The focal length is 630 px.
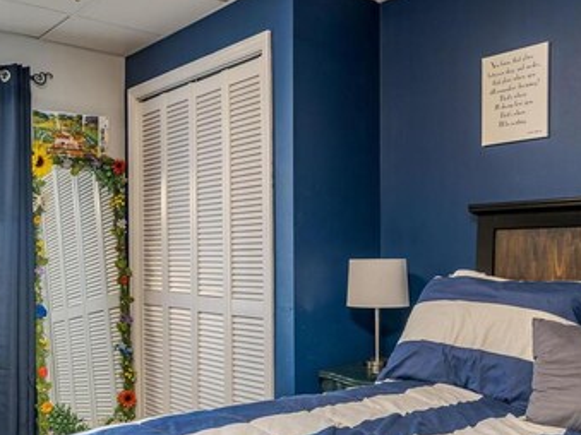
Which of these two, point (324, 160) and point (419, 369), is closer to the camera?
point (419, 369)

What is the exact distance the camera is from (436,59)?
3110mm

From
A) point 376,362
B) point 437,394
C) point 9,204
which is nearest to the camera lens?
point 437,394

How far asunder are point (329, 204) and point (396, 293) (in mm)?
569

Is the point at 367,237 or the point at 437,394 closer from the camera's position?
the point at 437,394

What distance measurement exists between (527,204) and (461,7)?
1037 millimetres

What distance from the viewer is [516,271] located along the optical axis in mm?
2630

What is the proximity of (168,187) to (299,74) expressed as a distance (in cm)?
122

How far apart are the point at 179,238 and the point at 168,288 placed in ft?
1.04

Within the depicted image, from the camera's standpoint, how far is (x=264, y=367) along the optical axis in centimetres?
301

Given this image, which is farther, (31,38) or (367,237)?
(31,38)

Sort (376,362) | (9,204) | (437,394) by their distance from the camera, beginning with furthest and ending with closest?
(9,204) → (376,362) → (437,394)

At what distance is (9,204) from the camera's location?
11.6ft

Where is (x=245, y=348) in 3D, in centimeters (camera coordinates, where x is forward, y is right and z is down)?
(316, -23, 67)

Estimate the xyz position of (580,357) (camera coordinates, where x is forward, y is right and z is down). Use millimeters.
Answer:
(1758, 832, 402)

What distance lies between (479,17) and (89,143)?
241 cm

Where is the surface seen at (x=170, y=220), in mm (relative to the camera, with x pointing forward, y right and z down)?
(3788, -719, 21)

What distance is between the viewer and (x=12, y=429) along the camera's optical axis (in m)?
3.43

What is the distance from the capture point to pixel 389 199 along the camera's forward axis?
10.7 feet

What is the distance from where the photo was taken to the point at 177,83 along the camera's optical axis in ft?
12.2

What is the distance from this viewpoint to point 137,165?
407cm

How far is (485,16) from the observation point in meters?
2.92

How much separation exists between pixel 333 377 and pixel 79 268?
191 cm
